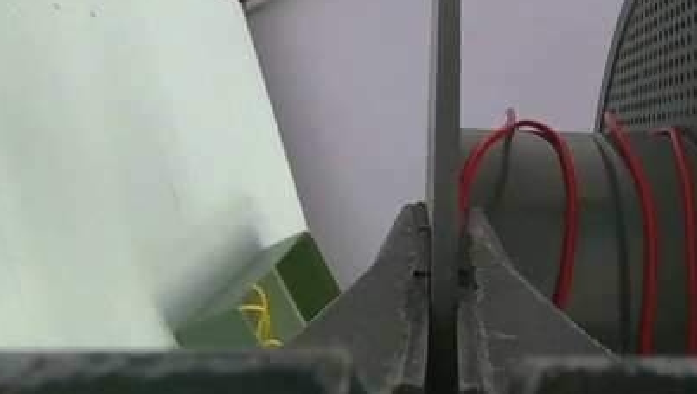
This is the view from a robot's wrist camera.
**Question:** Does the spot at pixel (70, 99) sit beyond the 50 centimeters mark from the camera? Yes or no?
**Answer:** yes

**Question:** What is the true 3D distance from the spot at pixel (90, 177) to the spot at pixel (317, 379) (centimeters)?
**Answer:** Around 65 centimeters.

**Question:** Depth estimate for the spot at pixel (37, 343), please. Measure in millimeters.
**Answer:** Close to 547 millimeters.

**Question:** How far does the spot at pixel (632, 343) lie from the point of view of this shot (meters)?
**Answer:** I'd estimate 0.15 meters.

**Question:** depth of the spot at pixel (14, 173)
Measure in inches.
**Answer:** Approximately 23 inches.

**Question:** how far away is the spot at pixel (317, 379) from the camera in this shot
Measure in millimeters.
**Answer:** Depth: 36 millimeters.

